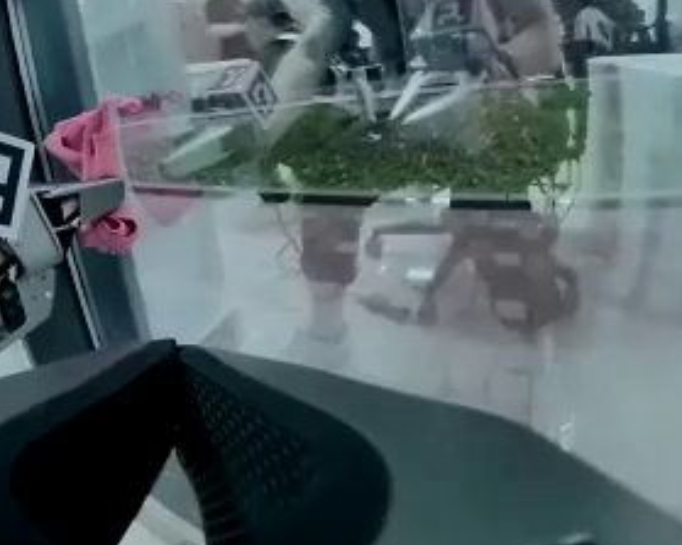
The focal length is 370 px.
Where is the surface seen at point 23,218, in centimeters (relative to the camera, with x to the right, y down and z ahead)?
(-18.9, -2.3, 16.7)

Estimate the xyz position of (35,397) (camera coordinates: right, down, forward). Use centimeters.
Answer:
(-5.7, 3.0, 5.9)

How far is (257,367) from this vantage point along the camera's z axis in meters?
0.098

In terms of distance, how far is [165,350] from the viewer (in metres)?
0.098

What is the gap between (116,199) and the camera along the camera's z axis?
0.273 m

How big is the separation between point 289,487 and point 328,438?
14 millimetres

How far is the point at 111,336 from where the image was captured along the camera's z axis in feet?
1.675

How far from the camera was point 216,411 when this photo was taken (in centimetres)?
9.2

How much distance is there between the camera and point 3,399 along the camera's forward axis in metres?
0.054

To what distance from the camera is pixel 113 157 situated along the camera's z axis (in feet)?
0.868

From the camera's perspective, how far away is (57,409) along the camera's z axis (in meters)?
0.059

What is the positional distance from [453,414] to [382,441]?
18 mm

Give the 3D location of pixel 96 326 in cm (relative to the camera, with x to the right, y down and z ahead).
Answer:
(-35.1, 10.1, 48.1)

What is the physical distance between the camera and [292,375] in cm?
9.5

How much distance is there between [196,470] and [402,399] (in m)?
0.065
